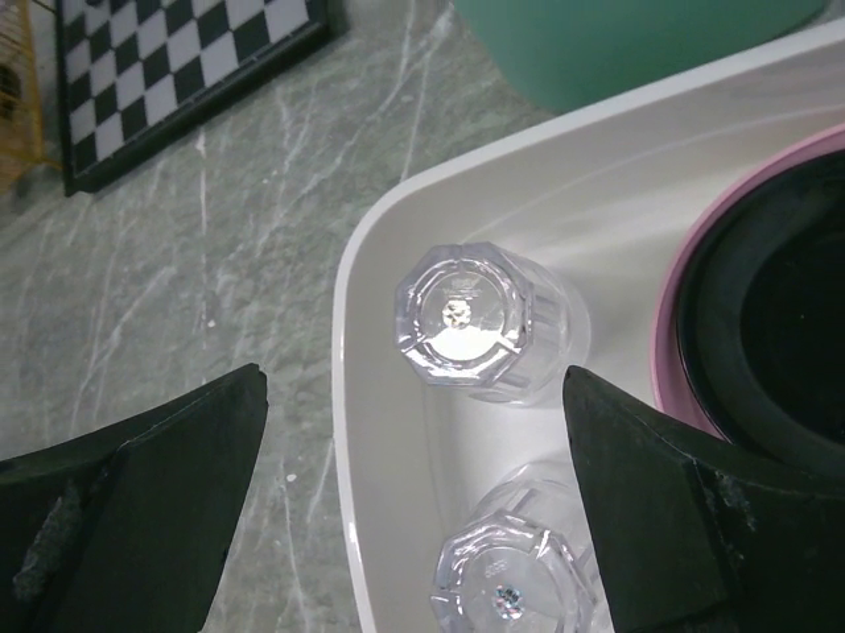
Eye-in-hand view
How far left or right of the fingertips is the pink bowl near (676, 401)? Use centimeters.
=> Right: 11.5cm.
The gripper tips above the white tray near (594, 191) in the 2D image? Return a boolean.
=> False.
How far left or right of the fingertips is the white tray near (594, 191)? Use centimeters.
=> Right: 8.8cm.
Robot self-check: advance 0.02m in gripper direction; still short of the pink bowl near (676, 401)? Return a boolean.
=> True
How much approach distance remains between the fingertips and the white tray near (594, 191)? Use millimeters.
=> About 140mm.
